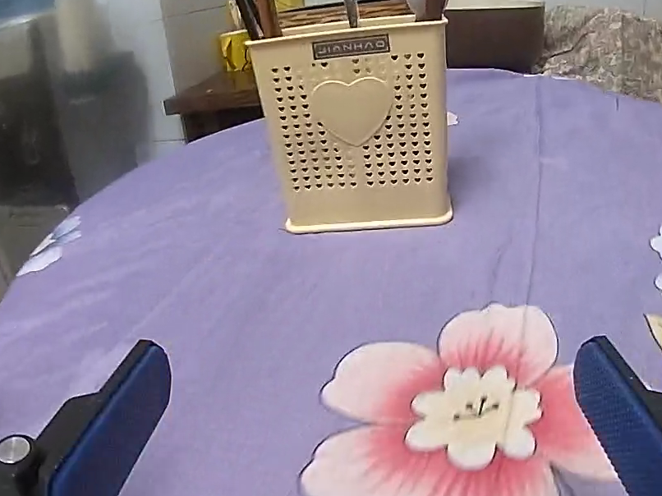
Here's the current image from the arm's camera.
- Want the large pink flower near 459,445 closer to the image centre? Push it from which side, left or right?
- right
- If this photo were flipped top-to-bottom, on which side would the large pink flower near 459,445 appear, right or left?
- right
